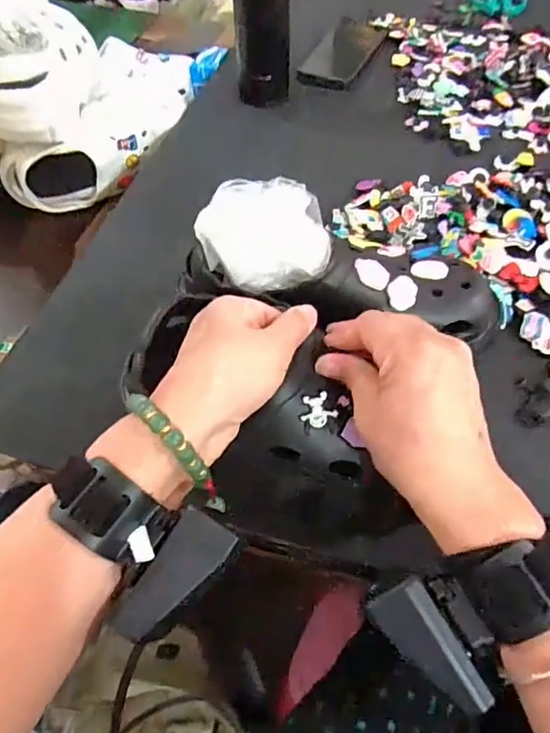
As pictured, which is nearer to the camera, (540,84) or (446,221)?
(446,221)

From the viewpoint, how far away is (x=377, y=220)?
0.53m

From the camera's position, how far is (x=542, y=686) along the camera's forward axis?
0.24 meters

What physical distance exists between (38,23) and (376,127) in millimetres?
413

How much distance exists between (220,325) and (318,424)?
0.277 feet

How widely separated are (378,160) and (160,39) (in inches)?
24.17

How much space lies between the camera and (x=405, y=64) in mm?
719

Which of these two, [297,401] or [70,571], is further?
[297,401]

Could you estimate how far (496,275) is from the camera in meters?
0.48

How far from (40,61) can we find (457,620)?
671 millimetres

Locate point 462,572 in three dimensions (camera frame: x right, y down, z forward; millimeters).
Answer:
(89, 98, 257)

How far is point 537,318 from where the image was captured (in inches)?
17.98

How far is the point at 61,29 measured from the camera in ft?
2.14

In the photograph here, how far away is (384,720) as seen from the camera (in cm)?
47.7

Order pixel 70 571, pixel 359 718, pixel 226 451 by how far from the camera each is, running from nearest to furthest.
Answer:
pixel 70 571
pixel 226 451
pixel 359 718

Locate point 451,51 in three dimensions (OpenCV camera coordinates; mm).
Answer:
(233, -417, 718)

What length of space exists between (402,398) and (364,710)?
0.36 metres

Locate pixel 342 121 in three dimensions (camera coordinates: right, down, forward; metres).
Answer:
(0.084, -0.303, 0.669)

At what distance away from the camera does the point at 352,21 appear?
0.80 meters

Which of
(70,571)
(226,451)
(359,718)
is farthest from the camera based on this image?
(359,718)

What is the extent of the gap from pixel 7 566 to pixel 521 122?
67.6 centimetres

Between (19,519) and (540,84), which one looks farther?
(540,84)

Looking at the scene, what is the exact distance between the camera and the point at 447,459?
263 millimetres
